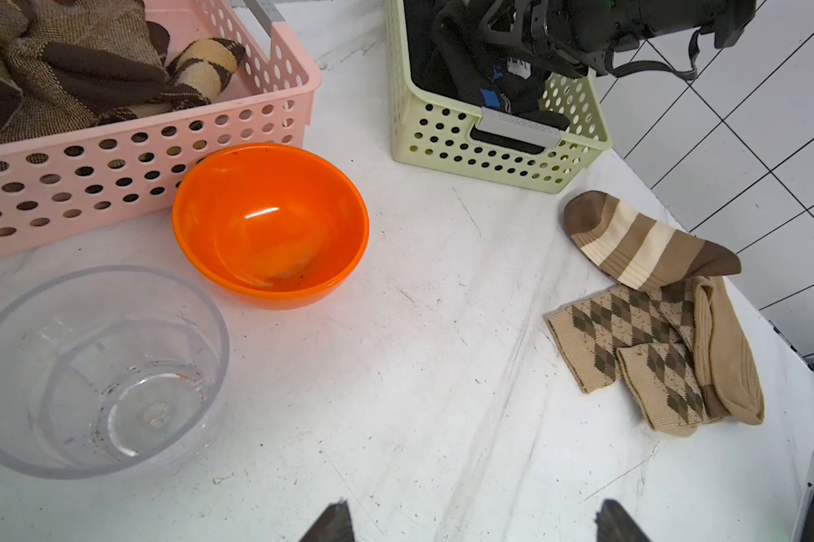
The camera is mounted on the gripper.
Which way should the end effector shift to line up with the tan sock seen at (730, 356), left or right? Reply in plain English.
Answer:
With respect to the fingers, the tan sock seen at (730, 356) is located on the right.
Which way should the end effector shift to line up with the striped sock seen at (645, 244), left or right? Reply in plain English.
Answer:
With respect to the fingers, the striped sock seen at (645, 244) is located on the right.
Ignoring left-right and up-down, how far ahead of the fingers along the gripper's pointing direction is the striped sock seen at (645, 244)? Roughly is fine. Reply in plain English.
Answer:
The approach-axis offset between the TCP and the striped sock seen at (645, 244) is 34 cm.
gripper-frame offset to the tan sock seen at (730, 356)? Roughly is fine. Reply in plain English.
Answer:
Measured from the fingertips in the gripper's frame, the tan sock seen at (730, 356) lies 28 cm right, 16 cm down and 28 cm forward.
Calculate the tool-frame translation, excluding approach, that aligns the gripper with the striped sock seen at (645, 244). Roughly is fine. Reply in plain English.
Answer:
The alignment correction needed for the striped sock seen at (645, 244) in gripper coordinates is 19 cm right and 7 cm down.
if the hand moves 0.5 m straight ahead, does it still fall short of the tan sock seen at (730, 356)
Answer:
no
